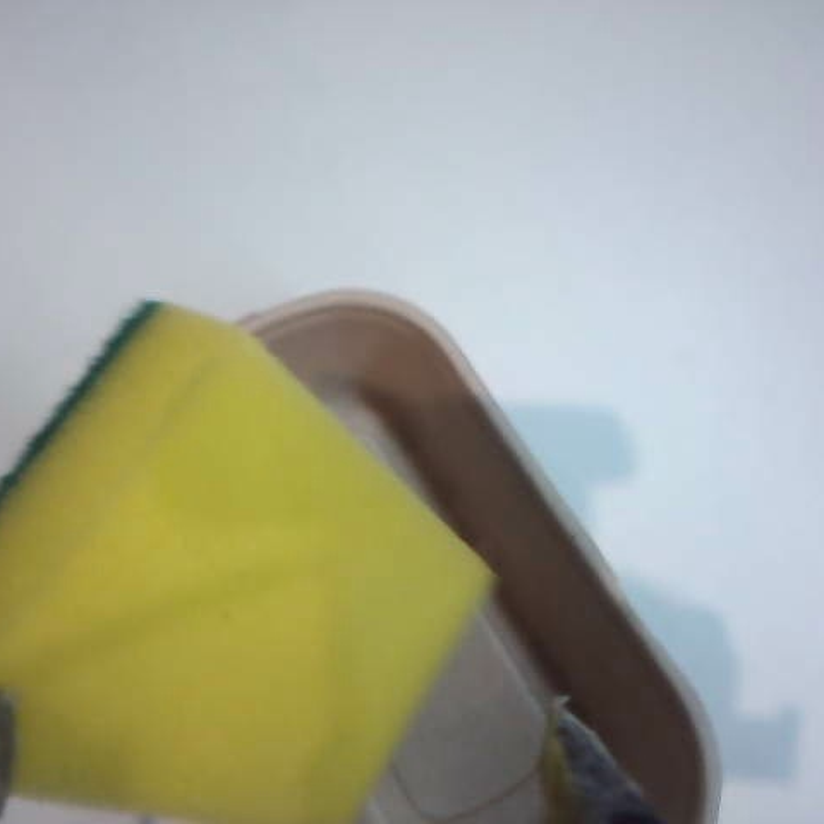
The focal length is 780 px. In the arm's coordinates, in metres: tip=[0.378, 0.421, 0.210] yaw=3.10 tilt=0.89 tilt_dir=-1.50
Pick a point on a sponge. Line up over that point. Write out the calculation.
Sponge: pixel (213, 605)
Going straight down, the gripper lands at: (394, 696)
Gap right in the picture ≈ -0.018 m
Gap up in the picture ≈ 0.015 m
Picture right, in the arm's axes = (cos(yaw), sin(yaw)) = (cos(3.10), sin(3.10)) = (-0.999, 0.042)
Picture up, in the arm's axes = (-sin(yaw), cos(yaw)) = (-0.042, -0.999)
Move = gap right × picture right + gap up × picture up = -0.018 × (-0.999, 0.042) + 0.015 × (-0.042, -0.999) = (0.017, -0.016) m
New position = tip + move = (0.378, 0.421) + (0.017, -0.016) = (0.395, 0.405) m
Length of the move = √(0.017² + (-0.016)²) = 0.023 m
Lined up already (within 0.02 m)? 0.023 ≥ 0.02, so no
